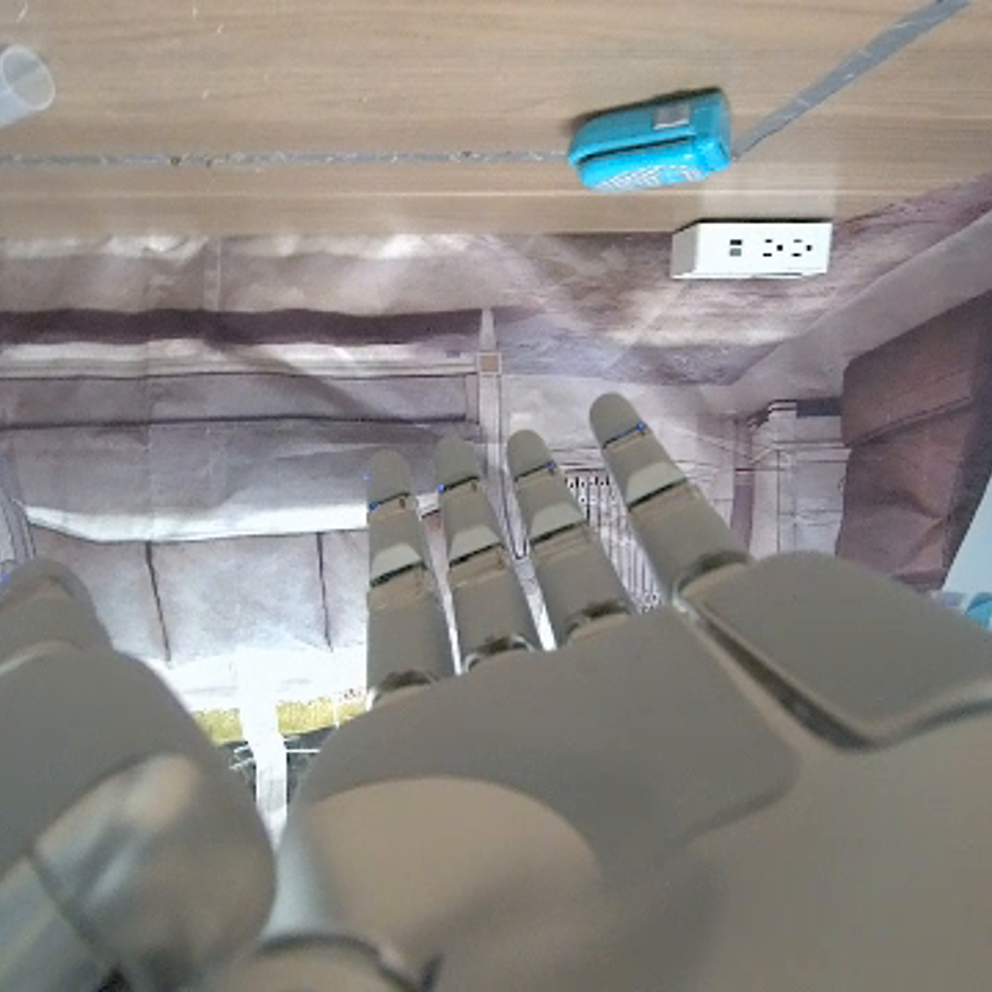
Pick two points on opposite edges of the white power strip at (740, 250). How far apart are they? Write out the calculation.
True span ≈ 15.3 cm
Endpoints: (673, 250), (830, 250)
Span in pixels = 830 − 673 = 157 px
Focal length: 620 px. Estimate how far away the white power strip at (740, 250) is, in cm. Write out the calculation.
Distance from the camera = focal length × true span ÷ span in pixels = 620 × 15.3 ÷ 157 = 60.4 cm
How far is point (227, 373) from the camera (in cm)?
68.3
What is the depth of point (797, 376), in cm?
71.3
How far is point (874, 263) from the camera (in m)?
0.670
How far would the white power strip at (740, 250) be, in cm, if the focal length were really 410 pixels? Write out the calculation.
Distance from the camera = focal length × true span ÷ span in pixels = 410 × 15.3 ÷ 157 = 40.0 cm
